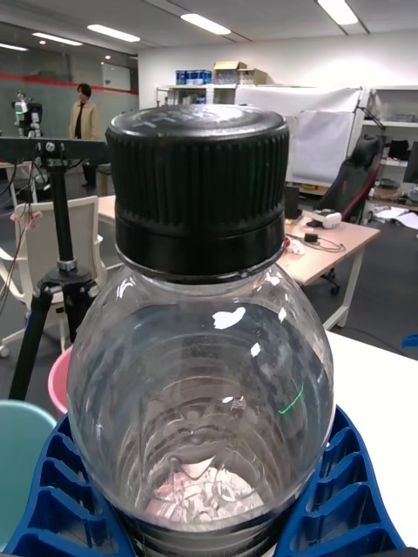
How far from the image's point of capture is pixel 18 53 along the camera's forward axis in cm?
586.8

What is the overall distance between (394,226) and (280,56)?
367.0 centimetres

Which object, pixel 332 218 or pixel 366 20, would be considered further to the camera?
pixel 366 20

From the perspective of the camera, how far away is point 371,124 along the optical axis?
5.532 metres

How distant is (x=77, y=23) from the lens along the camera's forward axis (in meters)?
5.768

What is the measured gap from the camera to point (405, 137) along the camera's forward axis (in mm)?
5397

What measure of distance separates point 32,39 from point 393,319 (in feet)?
23.618

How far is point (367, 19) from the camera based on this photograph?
4896 mm

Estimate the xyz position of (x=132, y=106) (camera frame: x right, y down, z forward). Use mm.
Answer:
(-1599, -3721, 7283)

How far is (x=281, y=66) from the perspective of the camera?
6109mm

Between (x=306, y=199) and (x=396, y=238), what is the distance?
2031 millimetres

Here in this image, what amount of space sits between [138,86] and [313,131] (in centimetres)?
414.6

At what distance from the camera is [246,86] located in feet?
19.270

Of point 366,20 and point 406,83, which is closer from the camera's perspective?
point 366,20

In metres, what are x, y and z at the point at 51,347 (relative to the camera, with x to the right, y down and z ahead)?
(-0.966, 0.419, 2.113)

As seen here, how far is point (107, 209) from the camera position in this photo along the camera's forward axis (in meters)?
2.283

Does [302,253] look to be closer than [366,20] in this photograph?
Yes

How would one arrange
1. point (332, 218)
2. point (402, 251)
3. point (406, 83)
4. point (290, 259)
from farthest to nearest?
point (406, 83) > point (402, 251) > point (332, 218) > point (290, 259)

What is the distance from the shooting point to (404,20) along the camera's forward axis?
15.956ft

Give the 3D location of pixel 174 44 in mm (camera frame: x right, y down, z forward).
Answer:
(-645, -4622, 6652)

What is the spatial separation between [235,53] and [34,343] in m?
7.162

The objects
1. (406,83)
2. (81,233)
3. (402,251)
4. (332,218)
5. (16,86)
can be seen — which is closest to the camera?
(81,233)

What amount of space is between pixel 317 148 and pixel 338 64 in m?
1.574
